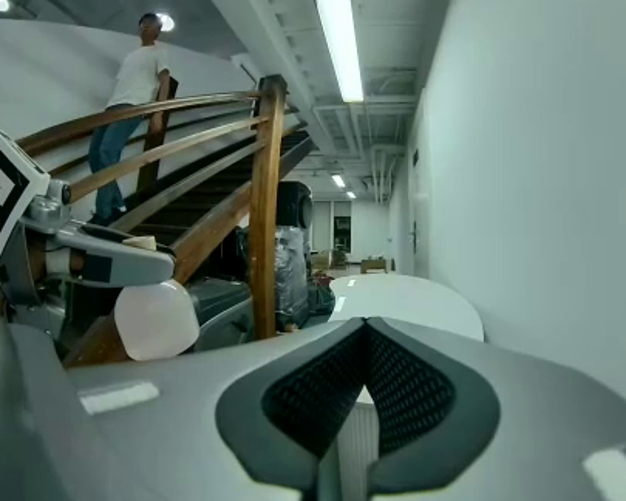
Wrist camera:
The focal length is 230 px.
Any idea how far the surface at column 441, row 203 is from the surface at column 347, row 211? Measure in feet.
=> I'd say 10.5 ft.
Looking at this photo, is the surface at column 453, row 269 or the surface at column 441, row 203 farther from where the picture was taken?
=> That would be the surface at column 441, row 203.
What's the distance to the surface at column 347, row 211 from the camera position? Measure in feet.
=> 14.1 ft or so.
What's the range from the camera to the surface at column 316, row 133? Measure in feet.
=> About 8.8 ft.
